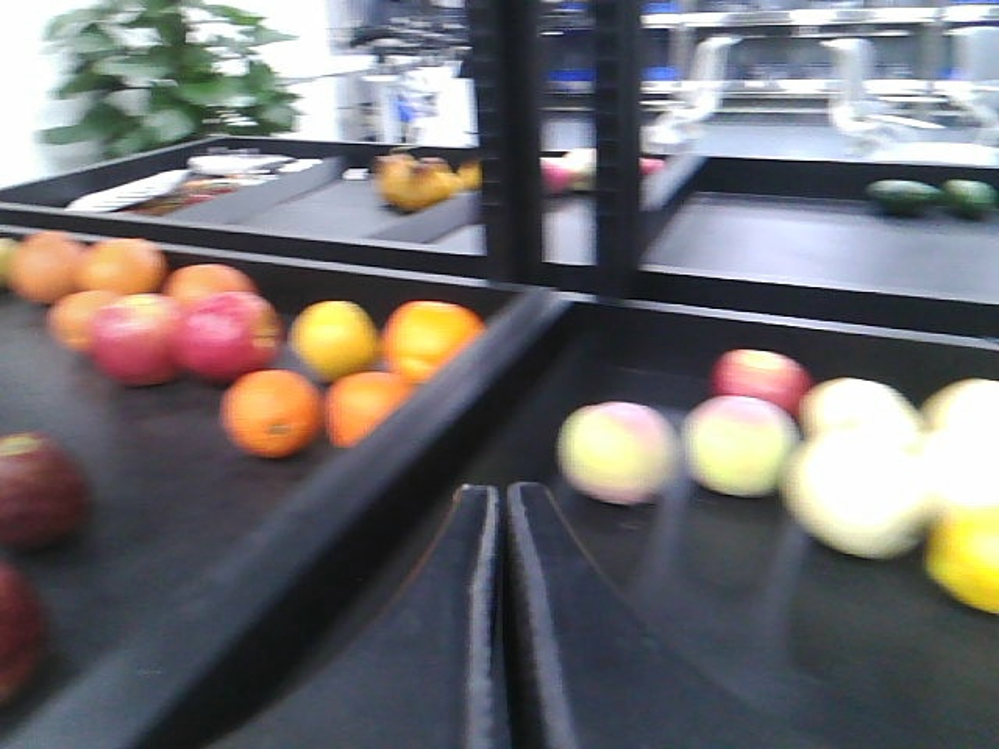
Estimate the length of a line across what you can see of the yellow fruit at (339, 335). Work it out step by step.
Physical size ≈ 7.8 cm
Edges: (309, 366), (364, 311)
Apparent size = √((364 - 309)² + (366 - 311)²) = 78 px
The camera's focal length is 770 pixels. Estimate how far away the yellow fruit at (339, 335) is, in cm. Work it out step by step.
Distance = focal length × physical size / apparent size = 770 × 7.8 / 78 = 77.0 cm
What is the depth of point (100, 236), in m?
1.215
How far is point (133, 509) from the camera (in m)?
0.609
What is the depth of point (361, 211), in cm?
149.9
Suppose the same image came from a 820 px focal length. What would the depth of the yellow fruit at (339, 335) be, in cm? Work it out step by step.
Distance = focal length × physical size / apparent size = 820 × 7.8 / 78 = 82.0 cm
